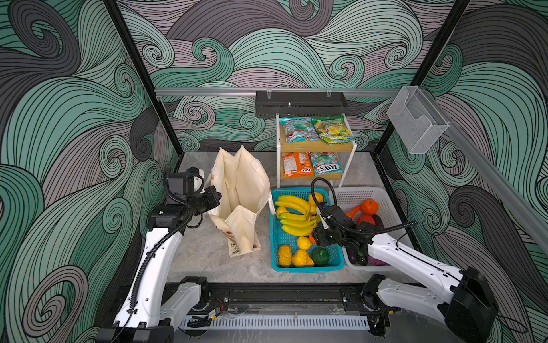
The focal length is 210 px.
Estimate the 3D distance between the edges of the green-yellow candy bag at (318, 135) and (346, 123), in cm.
13.7
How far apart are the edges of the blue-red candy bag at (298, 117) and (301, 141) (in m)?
0.13
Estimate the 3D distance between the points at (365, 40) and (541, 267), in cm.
87.4
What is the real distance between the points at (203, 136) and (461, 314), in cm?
118.3
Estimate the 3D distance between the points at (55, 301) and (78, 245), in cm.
14.2
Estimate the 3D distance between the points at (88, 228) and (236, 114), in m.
0.76
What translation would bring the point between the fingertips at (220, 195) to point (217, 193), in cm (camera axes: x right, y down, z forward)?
-0.3, -0.6, -1.9
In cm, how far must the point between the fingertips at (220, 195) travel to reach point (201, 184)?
14.2
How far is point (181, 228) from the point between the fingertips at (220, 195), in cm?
28.7
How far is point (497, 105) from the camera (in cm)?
60.3
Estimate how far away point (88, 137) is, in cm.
64.7
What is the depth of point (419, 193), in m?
0.94
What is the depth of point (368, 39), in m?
0.83
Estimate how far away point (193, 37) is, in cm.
81.3
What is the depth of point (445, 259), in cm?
80.7
